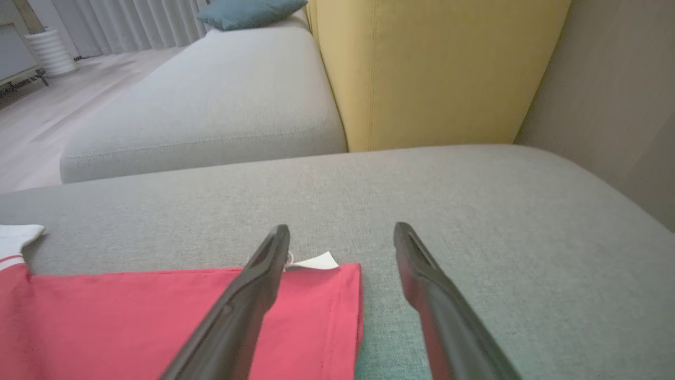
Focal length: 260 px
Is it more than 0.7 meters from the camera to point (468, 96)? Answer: nope
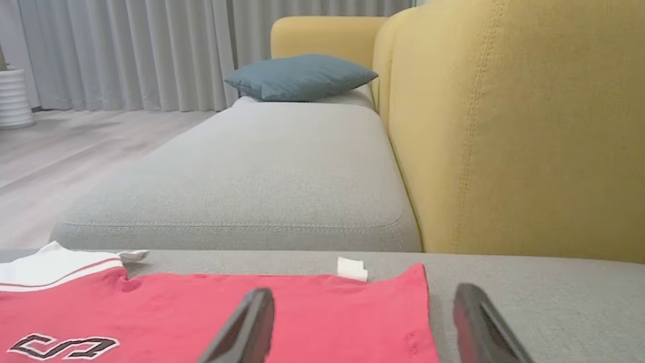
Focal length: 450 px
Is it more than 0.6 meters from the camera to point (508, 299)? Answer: nope
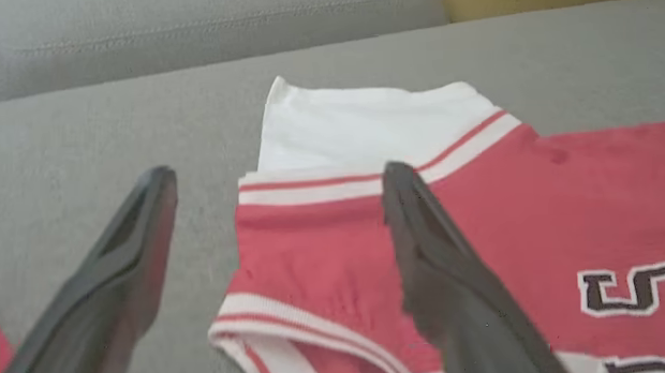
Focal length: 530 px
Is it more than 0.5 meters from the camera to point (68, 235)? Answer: nope
